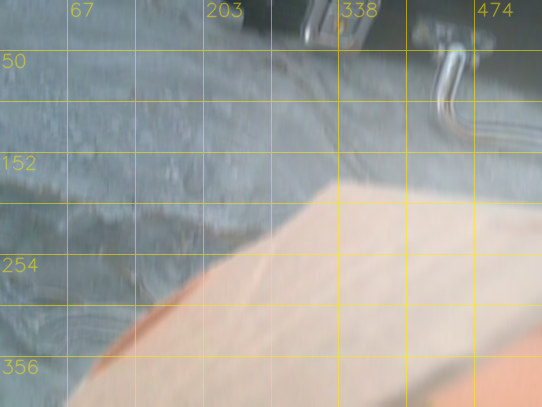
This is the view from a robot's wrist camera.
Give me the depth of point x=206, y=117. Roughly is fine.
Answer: 229 millimeters
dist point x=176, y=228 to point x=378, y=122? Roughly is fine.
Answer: 99 millimeters
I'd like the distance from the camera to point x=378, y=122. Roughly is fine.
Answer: 246 millimeters
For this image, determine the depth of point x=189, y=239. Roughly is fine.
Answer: 201 millimeters
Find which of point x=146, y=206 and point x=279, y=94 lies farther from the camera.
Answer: Point x=279, y=94
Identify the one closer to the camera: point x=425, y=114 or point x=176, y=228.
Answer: Point x=176, y=228
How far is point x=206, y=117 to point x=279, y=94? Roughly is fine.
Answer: 34 millimeters
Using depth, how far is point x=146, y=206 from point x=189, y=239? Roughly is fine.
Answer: 19 millimeters
